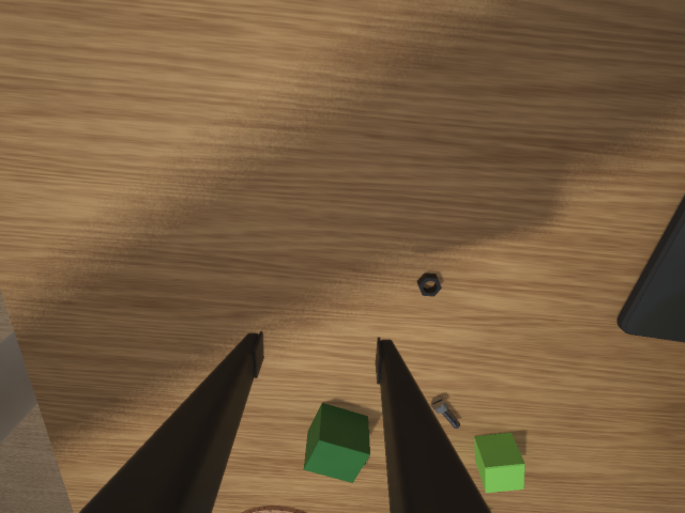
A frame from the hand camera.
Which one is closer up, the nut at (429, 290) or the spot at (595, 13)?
the spot at (595, 13)

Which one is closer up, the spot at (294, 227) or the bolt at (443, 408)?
the spot at (294, 227)

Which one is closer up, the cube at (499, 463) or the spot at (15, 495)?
the cube at (499, 463)

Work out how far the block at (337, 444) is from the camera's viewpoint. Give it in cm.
about 26.7 centimeters

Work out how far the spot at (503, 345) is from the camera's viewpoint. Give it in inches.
about 10.7 inches

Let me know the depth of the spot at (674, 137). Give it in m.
about 0.211 meters

